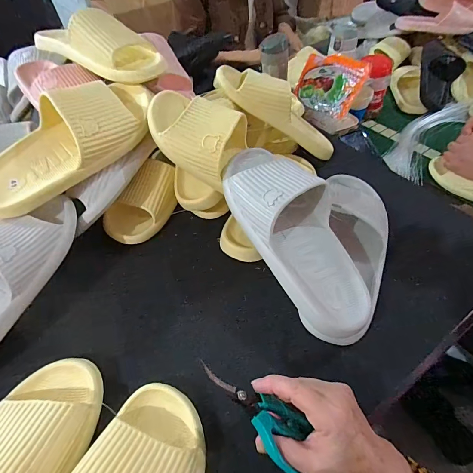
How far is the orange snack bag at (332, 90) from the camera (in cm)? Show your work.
Edge pixels: (300, 74), (360, 91)
Real size across the line of sight: about 14.4 cm
Size in pixels = sqrt((360 - 300)^2 + (91 - 74)^2) = 62 px
Focal length: about 320 px
Depth = focal length * real size / size in pixels = 320 * 14.4 / 62 = 74.3 cm
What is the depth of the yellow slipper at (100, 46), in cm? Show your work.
Edge pixels: (44, 30), (153, 79)
Real size across the line of sight: about 19.0 cm
Size in pixels = sqrt((153 - 44)^2 + (79 - 30)^2) = 120 px
Depth = focal length * real size / size in pixels = 320 * 19.0 / 120 = 50.7 cm
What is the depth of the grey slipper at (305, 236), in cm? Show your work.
Edge pixels: (242, 150), (361, 337)
Real size across the line of sight: about 27.5 cm
Size in pixels = sqrt((361 - 242)^2 + (337 - 150)^2) = 222 px
Depth = focal length * real size / size in pixels = 320 * 27.5 / 222 = 39.6 cm
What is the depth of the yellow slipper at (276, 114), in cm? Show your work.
Edge pixels: (216, 71), (333, 147)
Real size across the line of sight: about 23.8 cm
Size in pixels = sqrt((333 - 216)^2 + (147 - 71)^2) = 140 px
Depth = focal length * real size / size in pixels = 320 * 23.8 / 140 = 54.4 cm
